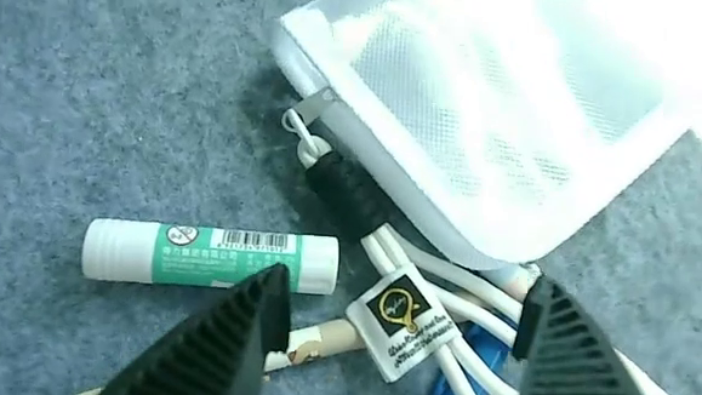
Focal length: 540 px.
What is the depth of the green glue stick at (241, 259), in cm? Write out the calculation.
Actual size ≈ 8.0 cm
Opposite edges: (83, 247), (337, 267)
Size in pixels = √((337 - 83)² + (267 - 247)²) = 255 px
Distance = focal length · actual size / size in pixels = 540 · 8.0 / 255 = 16.9 cm
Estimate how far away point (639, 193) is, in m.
0.224
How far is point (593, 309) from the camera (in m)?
0.204
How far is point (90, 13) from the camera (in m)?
0.218
